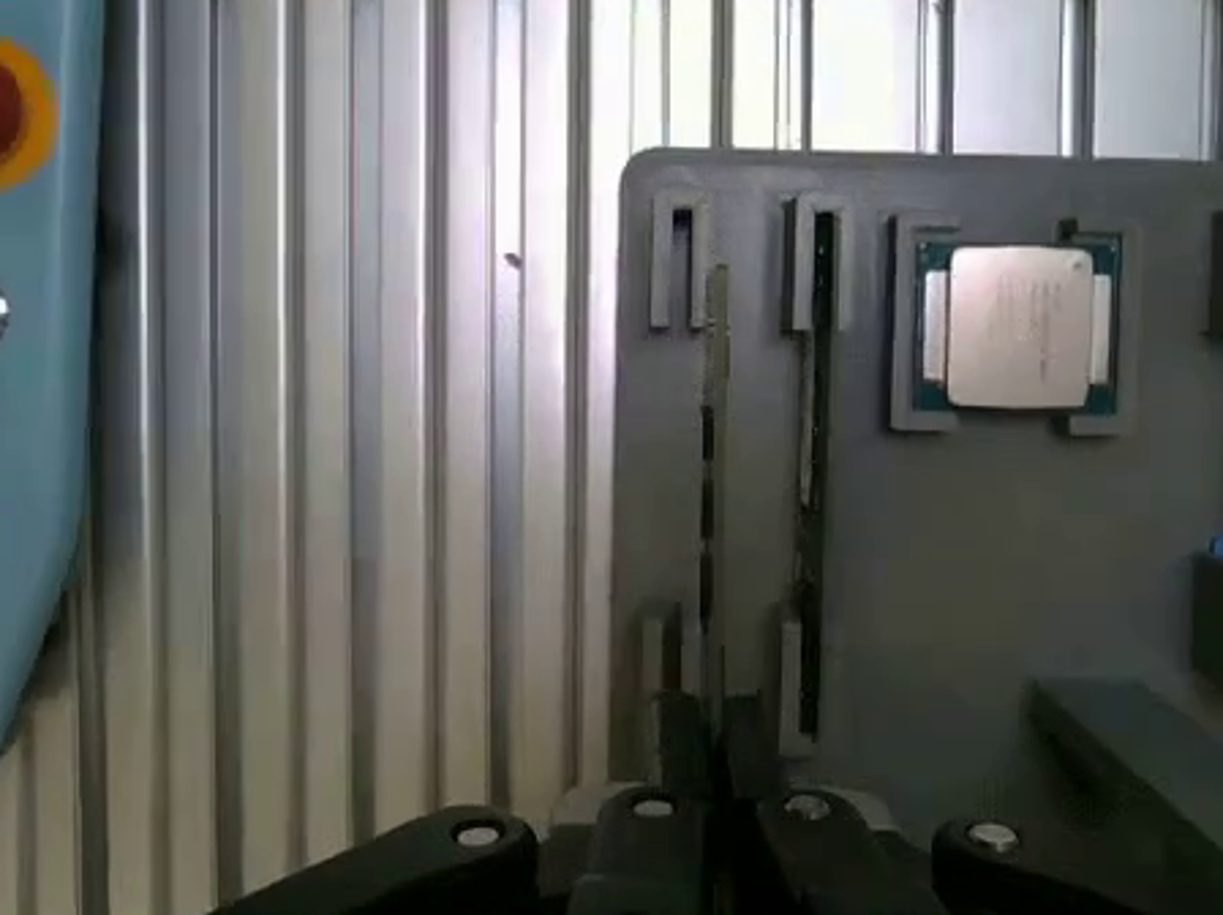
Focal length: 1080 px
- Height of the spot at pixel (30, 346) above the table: 4.3 centimeters
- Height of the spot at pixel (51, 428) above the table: 4.2 centimeters
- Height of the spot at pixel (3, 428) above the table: 4.3 centimeters
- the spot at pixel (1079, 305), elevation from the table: 2.2 centimeters
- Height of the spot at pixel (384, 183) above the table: 0.0 centimeters
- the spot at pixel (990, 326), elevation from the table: 2.3 centimeters
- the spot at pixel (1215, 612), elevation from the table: 2.0 centimeters
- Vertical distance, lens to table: 30.3 centimeters
